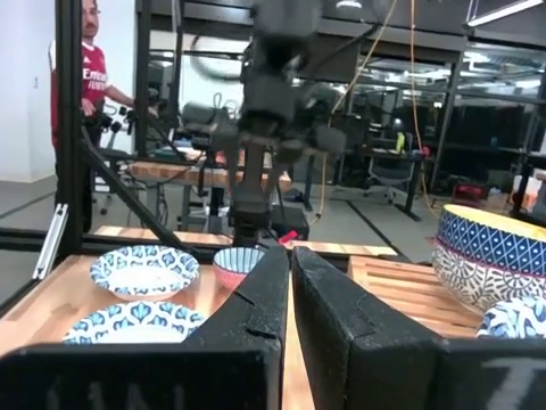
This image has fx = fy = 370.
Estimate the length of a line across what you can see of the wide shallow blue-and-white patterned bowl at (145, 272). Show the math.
Actual span: about 18.2 cm
Edges: (91, 272), (198, 272)
Apparent span = 198 - 91 = 107 px
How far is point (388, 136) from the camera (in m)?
4.89
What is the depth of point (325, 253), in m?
0.90
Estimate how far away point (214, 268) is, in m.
0.74
